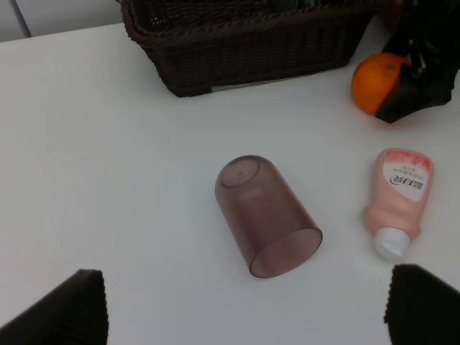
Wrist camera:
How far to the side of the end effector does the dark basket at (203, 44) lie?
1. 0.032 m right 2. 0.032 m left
2
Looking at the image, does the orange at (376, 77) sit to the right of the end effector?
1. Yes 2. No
1
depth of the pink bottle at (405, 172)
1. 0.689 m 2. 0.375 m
2
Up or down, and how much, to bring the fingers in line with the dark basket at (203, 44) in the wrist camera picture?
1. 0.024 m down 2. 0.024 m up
2
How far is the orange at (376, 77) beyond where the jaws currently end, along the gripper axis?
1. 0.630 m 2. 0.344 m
2
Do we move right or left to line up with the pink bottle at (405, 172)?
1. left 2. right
2
